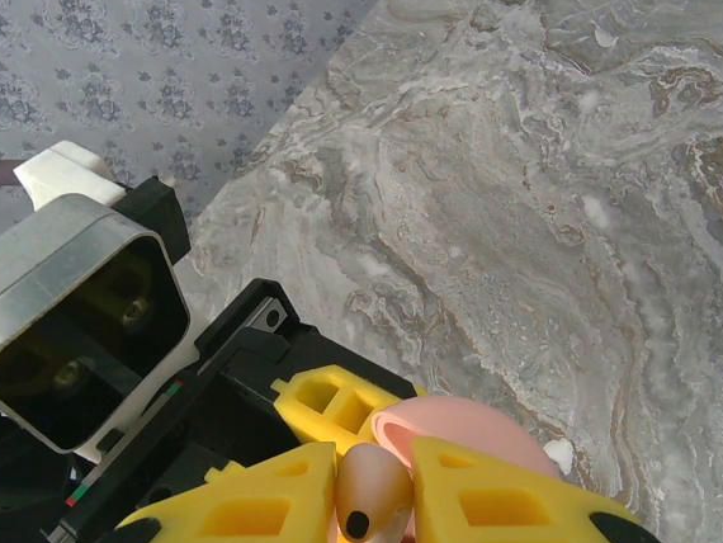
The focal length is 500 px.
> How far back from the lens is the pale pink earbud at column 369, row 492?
~0.083 meters.
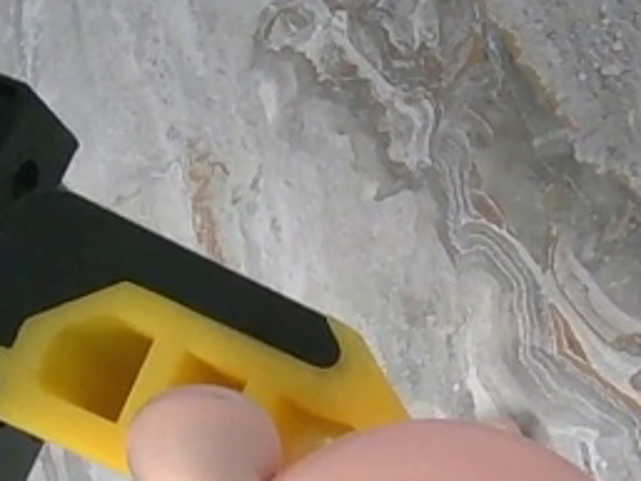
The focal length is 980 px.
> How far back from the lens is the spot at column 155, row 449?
~0.094 meters.
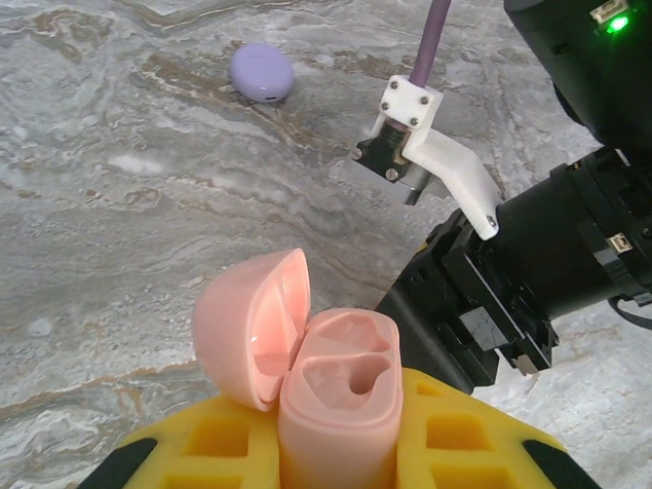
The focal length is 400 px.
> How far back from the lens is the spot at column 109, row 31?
~0.303 meters.
